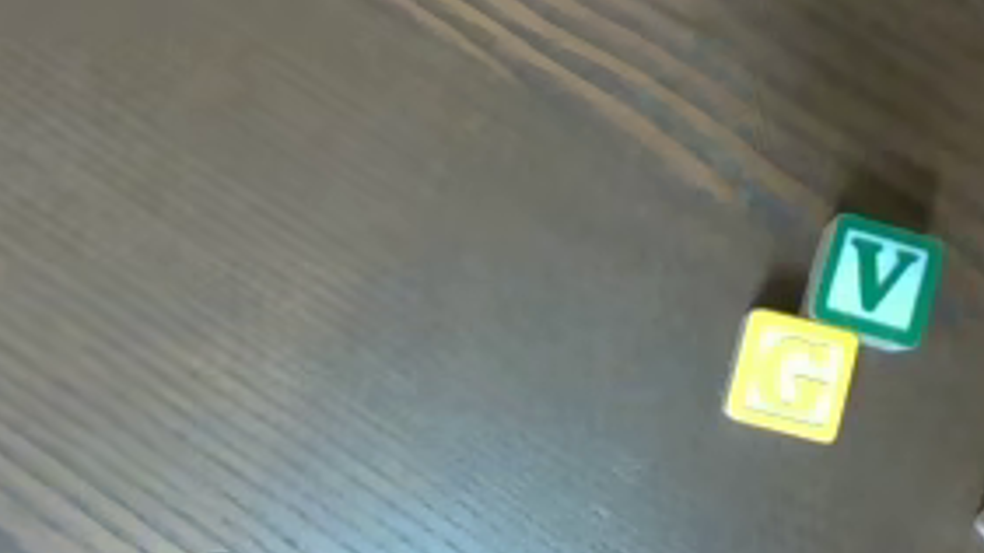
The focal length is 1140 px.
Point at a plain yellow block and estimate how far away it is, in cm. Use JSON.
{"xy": [800, 355], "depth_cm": 30.4}
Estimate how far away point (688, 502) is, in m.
0.329
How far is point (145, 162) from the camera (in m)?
0.345
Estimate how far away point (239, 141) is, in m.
0.345
